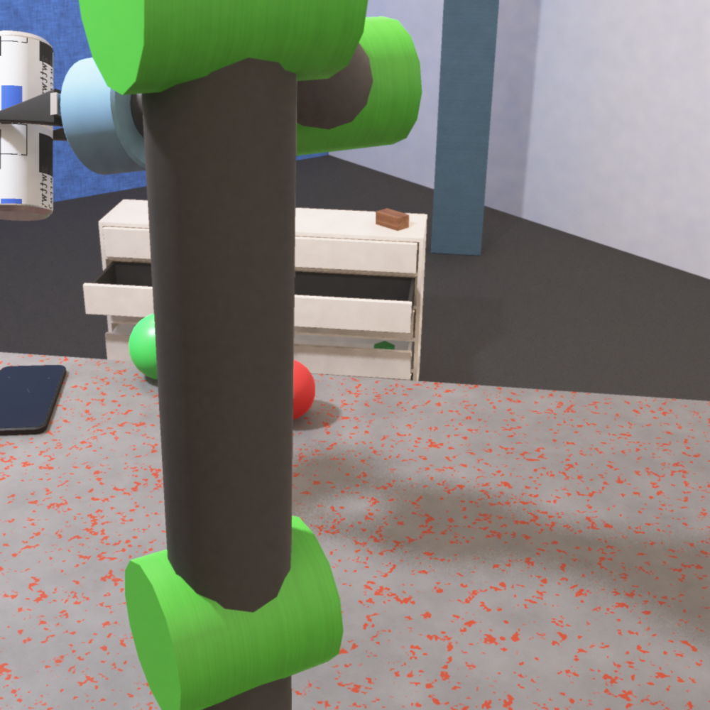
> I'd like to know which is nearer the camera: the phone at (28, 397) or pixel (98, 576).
Pixel (98, 576)
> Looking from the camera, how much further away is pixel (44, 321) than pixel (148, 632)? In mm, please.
2510 mm
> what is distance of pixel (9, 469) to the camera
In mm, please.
952 mm
